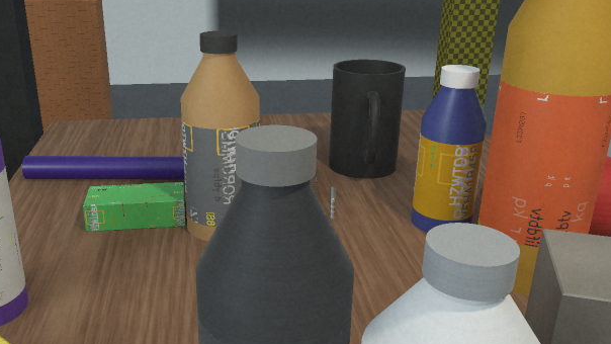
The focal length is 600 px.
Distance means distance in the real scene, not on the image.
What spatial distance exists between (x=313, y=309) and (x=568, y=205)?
277mm

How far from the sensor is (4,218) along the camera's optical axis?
379 millimetres

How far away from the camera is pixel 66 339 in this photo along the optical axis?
384 millimetres

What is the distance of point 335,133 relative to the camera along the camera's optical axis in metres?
0.653

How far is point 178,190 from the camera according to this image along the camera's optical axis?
545 millimetres

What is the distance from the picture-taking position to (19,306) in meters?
0.404

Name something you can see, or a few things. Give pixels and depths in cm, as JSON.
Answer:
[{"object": "bottle", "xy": [213, 131], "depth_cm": 47.4}, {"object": "box", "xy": [135, 206], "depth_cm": 52.0}]

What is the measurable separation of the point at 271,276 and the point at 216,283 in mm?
22

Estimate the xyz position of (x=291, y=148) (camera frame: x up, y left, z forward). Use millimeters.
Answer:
(8, 5, 211)

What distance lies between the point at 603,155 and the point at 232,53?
0.276m

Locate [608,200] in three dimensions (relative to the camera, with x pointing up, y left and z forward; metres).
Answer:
(-0.023, -0.236, 0.494)

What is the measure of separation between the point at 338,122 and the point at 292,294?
44.4cm

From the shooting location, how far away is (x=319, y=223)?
224 millimetres

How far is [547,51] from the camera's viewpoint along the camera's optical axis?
1.299 ft

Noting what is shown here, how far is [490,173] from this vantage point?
1.497 feet
